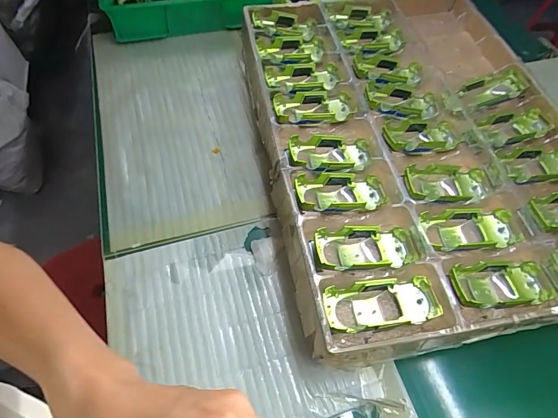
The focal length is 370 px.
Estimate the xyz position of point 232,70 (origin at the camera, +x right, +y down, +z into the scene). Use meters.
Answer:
(-0.097, -0.286, 0.760)

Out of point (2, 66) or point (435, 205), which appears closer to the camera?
point (435, 205)

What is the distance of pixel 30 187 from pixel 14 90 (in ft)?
1.264

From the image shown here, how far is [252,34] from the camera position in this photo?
662 mm

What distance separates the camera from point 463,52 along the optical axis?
2.347 feet

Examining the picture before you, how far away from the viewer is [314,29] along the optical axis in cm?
72.6

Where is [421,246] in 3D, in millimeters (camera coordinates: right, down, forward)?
(178, 47, 457)

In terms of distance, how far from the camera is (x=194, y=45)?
79.0cm

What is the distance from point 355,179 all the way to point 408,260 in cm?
13.6

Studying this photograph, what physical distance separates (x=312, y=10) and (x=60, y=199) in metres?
1.350

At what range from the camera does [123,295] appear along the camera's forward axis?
497mm

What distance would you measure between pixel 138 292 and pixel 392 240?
351 mm

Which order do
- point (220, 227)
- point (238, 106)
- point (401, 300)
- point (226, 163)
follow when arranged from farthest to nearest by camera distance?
point (238, 106), point (226, 163), point (220, 227), point (401, 300)

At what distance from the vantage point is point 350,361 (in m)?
0.402

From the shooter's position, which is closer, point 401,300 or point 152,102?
point 401,300

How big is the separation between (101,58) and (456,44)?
0.711 metres

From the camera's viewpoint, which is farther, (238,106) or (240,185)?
(238,106)

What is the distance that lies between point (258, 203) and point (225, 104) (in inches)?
9.36

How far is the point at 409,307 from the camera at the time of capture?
0.440 meters

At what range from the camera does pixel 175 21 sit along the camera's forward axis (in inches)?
30.03

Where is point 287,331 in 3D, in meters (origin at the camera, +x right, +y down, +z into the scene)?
(0.011, 0.162, 0.484)

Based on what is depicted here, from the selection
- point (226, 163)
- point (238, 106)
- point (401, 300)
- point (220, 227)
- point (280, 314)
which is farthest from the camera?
point (238, 106)

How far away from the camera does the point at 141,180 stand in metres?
0.601
